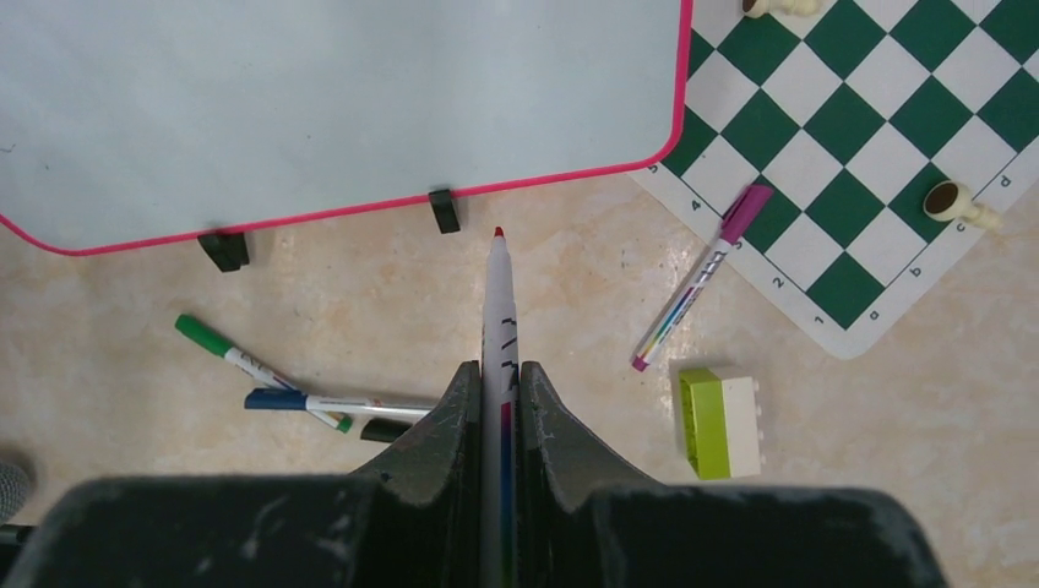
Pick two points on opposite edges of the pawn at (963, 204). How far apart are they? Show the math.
Actual span ≈ 3.9 cm
Endpoints: (926, 198), (993, 209)
Apparent span = sqrt((993 - 926)^2 + (209 - 198)^2) = 68 px
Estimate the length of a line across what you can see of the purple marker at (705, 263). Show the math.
Actual span ≈ 14.0 cm
Endpoints: (632, 365), (761, 186)
Apparent span = sqrt((761 - 632)^2 + (365 - 186)^2) = 221 px
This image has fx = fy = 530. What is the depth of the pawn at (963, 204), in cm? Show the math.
Depth = focal length * actual span / apparent span = 530 * 3.9 / 68 = 30.4 cm
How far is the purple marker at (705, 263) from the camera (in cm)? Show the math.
Depth = focal length * actual span / apparent span = 530 * 14.0 / 221 = 33.6 cm
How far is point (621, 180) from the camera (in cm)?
34.6
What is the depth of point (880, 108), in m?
0.329
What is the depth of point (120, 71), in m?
0.257
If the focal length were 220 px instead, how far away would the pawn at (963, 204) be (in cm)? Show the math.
Depth = focal length * actual span / apparent span = 220 * 3.9 / 68 = 12.6 cm
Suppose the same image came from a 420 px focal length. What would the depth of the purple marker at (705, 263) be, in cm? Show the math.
Depth = focal length * actual span / apparent span = 420 * 14.0 / 221 = 26.6 cm
